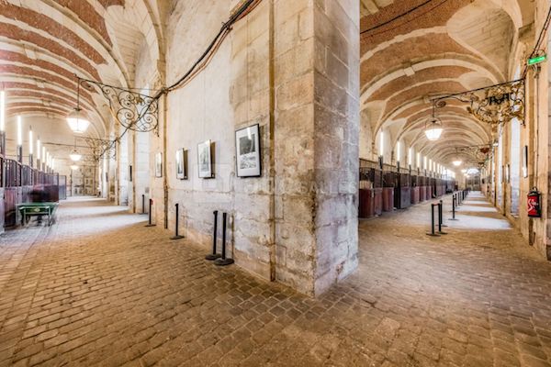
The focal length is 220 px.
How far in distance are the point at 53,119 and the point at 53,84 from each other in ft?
38.5

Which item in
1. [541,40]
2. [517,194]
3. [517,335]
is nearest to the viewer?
[517,335]

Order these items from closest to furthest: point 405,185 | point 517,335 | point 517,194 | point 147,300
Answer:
point 517,335, point 147,300, point 517,194, point 405,185

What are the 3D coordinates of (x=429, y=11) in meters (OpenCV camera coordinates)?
(4.54, -5.08, 6.51)

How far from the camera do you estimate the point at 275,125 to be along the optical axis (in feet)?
10.3

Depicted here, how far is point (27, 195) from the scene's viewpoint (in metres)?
10.1

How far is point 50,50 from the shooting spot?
10.0 m

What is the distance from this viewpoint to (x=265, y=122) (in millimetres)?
3215

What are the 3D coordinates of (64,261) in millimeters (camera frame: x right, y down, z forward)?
(-3894, 1434, 4078)

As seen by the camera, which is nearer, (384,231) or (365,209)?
(384,231)

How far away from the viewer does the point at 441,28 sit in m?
7.27

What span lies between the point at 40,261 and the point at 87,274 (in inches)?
56.1

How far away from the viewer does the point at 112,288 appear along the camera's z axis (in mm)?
3014

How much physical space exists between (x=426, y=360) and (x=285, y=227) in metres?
1.84

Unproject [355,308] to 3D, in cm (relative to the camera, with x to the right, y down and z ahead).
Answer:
(91, 141, 249)

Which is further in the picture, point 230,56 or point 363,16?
point 363,16

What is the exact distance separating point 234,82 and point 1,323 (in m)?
4.10

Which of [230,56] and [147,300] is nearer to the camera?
[147,300]

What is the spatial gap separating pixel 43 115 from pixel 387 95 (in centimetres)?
2842

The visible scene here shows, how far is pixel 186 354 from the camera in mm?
1813

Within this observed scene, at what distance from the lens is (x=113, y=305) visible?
8.44ft

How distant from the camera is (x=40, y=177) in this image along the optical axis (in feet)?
45.6

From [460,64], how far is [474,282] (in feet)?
32.3
